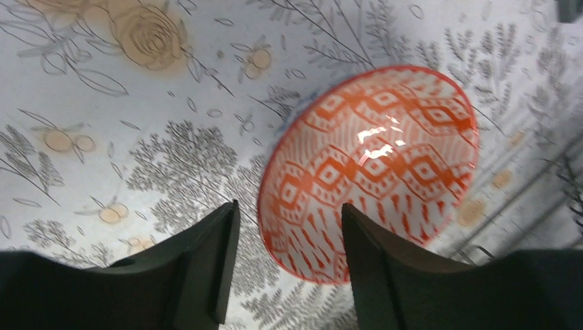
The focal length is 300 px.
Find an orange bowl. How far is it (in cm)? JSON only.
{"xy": [375, 150], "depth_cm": 18.6}
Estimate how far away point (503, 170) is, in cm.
25.2
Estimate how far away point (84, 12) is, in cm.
12.4
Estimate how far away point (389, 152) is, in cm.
18.5
